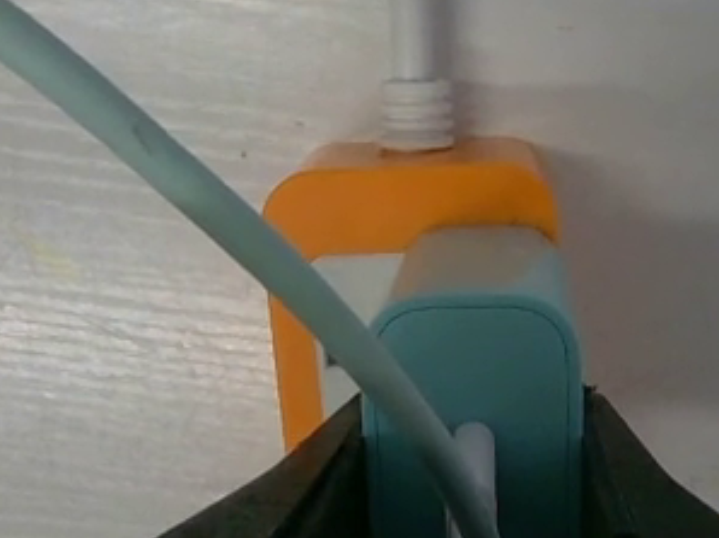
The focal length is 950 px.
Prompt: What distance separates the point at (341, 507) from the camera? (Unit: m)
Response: approx. 0.109 m

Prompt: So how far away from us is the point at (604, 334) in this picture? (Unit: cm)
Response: approx. 18.5 cm

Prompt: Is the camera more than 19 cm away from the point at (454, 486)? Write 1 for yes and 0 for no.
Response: 0

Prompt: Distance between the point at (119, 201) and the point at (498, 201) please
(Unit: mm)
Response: approx. 77 mm

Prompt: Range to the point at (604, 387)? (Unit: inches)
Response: approx. 7.4 in

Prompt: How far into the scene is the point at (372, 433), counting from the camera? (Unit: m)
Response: approx. 0.123 m

